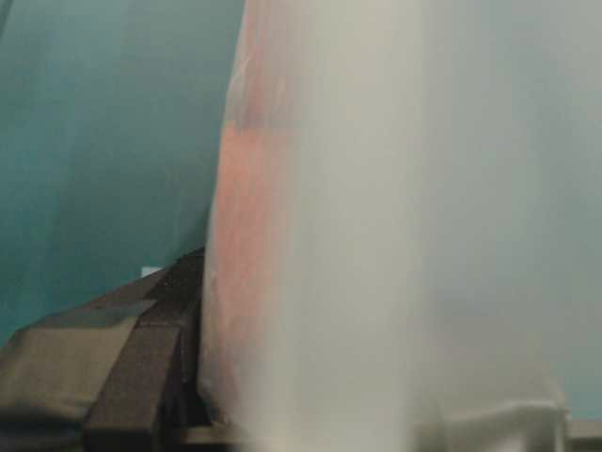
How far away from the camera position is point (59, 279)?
0.648ft

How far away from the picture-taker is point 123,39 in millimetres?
236

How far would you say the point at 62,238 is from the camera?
0.202 m

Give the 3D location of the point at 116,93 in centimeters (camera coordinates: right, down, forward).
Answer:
(-6.5, -4.8, 22.4)

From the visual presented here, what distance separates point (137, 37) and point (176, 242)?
0.089 metres

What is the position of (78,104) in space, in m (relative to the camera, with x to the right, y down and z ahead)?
(-0.079, -0.044, 0.224)

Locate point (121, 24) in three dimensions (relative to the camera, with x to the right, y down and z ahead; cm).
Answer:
(-6.7, -7.9, 23.9)

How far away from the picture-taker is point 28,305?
0.194 meters

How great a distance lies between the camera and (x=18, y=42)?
23.5 centimetres

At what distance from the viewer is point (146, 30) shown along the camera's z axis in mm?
238

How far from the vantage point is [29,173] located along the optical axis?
0.210 metres

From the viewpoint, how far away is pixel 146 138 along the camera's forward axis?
0.217 meters

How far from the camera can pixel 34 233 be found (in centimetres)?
20.2

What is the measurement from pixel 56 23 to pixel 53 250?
9.9 cm
